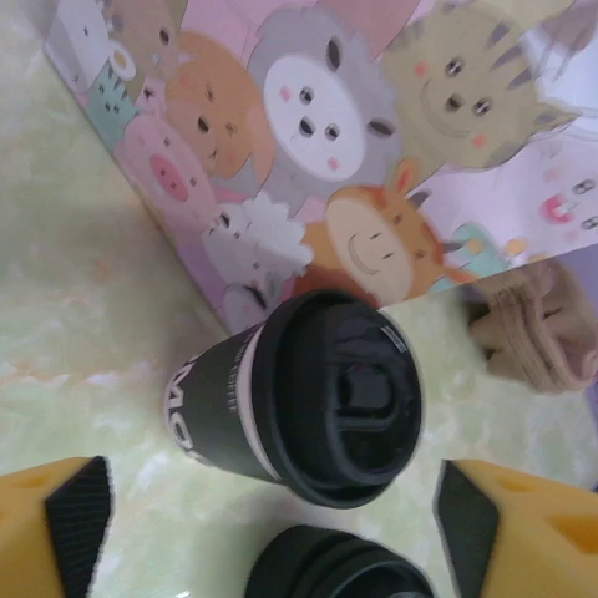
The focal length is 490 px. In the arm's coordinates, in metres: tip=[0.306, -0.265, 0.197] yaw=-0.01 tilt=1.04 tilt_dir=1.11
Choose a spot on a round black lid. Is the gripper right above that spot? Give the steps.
Round black lid: pixel (348, 399)
Going straight down, the gripper lands at: (47, 469)
Offset right in the picture ≈ 0.071 m
Offset up in the picture ≈ 0.025 m
Picture right, in the arm's axes = (cos(yaw), sin(yaw)) = (cos(-0.01), sin(-0.01)) = (1.000, -0.010)
Picture up, in the arm's axes = (-sin(yaw), cos(yaw)) = (0.010, 1.000)
Move = offset right × picture right + offset up × picture up = 0.071 × (1.000, -0.010) + 0.025 × (0.010, 1.000) = (0.071, 0.024) m
Target = tip + move = (0.306, -0.265) + (0.071, 0.024) = (0.377, -0.241) m
Length of the move = √(0.071² + 0.024²) = 0.075 m
Lined up (within 0.02 m)? 0.075 ≥ 0.02, so no
